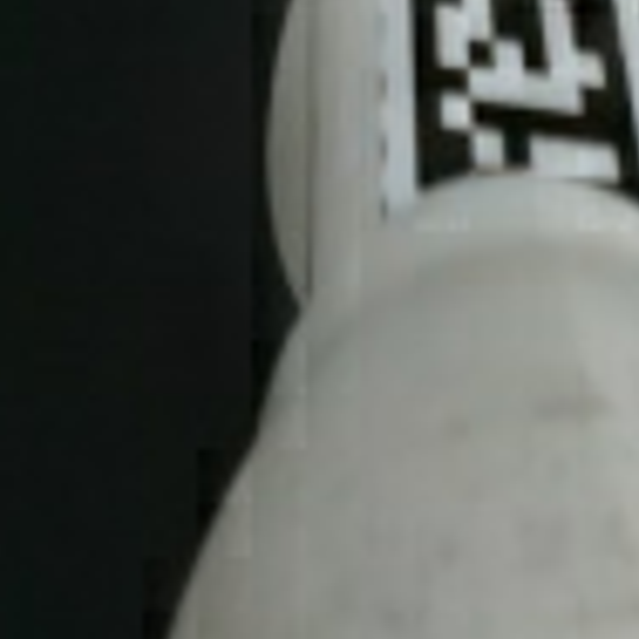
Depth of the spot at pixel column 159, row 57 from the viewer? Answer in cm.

20.9 centimetres

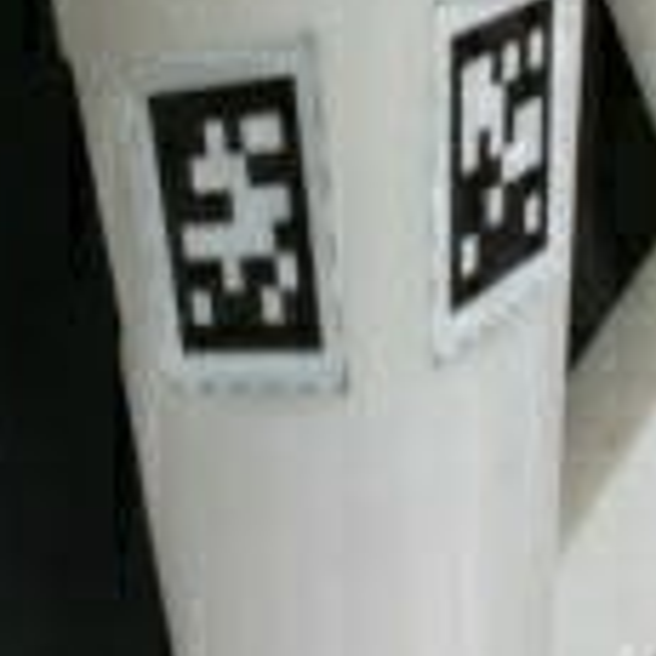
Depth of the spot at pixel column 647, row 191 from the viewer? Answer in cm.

19.3 centimetres

